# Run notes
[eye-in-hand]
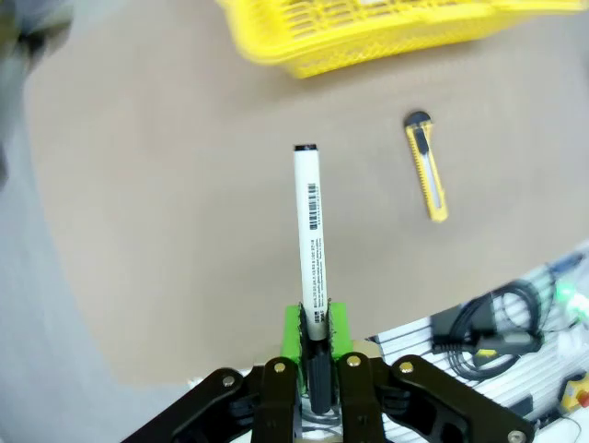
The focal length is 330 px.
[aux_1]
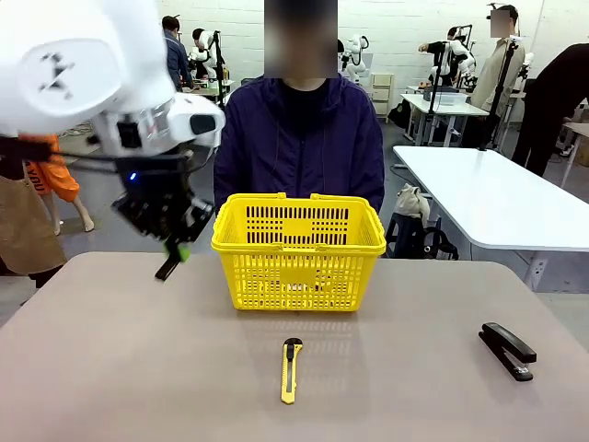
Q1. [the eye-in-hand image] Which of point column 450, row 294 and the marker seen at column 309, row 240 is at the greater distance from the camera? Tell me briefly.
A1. Point column 450, row 294, I'd say.

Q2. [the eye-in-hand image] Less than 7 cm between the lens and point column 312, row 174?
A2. Nope.

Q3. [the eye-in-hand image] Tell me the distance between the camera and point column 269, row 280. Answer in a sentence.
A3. It's about 44.6 cm away.

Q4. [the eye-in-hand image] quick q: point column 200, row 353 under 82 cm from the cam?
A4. Yep.

